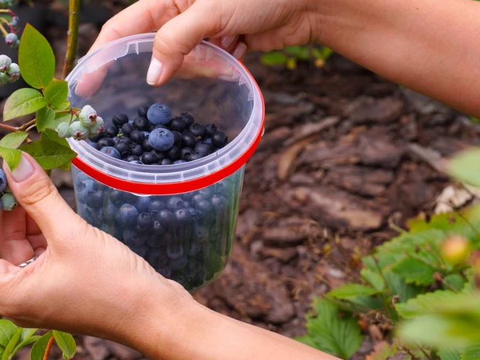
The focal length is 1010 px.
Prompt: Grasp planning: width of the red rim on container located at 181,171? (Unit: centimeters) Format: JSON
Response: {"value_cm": 11.9}

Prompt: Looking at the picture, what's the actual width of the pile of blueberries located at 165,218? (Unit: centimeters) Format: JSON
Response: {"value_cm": 10.4}

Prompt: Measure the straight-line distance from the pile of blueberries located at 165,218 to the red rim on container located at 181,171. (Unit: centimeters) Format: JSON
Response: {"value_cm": 4.7}

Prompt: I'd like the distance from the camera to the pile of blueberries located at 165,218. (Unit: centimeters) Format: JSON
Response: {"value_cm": 64.4}

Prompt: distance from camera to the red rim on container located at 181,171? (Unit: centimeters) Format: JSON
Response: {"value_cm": 61.0}

